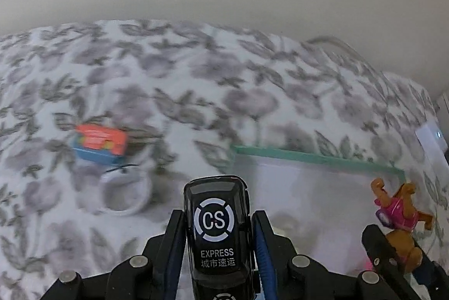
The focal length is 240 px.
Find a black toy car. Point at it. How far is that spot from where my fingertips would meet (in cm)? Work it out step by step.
Where the fingertips would meet: pixel (216, 217), depth ≈ 13.1 cm
Black toy car: pixel (220, 246), depth ≈ 9.8 cm
Forward = object depth - fingertip depth = 9.8 - 13.1 = -3.3 cm
Right of the fingertips ≈ 0.2 cm
Down from the fingertips ≈ 0.5 cm
Distance = √(forward² + right² + down²) = √((-3.3)² + 0.2² + 0.5²) = 3.3 cm
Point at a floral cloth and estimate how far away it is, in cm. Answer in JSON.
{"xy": [24, 219], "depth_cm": 21.5}
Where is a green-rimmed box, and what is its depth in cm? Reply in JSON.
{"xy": [314, 157], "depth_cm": 24.1}
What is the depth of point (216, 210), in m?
0.101
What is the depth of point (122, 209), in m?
0.235
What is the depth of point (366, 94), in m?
0.324
